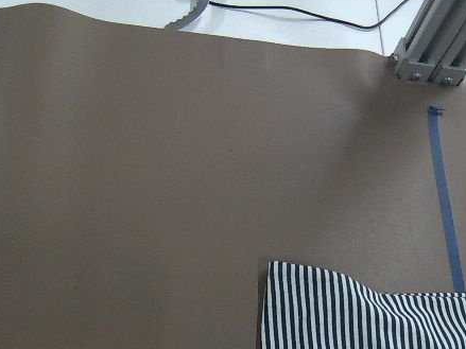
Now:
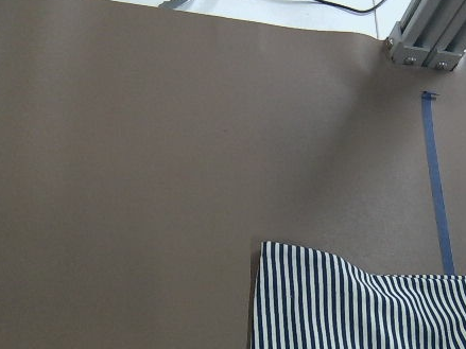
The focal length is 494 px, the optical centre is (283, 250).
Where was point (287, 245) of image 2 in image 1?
[294, 264]
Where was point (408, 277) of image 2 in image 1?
[417, 295]
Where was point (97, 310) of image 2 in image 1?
[104, 333]
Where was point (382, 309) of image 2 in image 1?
[392, 329]
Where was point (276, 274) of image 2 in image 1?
[284, 294]
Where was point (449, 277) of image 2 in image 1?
[460, 295]
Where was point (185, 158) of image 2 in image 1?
[191, 178]
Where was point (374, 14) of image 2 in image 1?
[379, 30]
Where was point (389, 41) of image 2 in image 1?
[394, 58]
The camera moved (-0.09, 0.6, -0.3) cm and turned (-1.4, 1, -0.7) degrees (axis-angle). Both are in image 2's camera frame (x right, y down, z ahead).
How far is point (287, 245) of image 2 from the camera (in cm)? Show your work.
Same point in image 1: (294, 264)
Lens distortion: small
With the camera's turn undone = (294, 264) rotated by (1.4, -1, 0.7) degrees = (285, 252)
Shift in y = 252 - 245 = 7 px, too small to triangulate
Estimated depth ≈ 37.9 cm
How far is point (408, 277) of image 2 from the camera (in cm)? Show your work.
Same point in image 1: (417, 295)
Lens distortion: small
With the camera's turn undone = (417, 295) rotated by (1.4, -1, 0.7) degrees = (407, 284)
Shift in y = 284 - 277 = 7 px, too small to triangulate
Estimated depth ≈ 39.5 cm
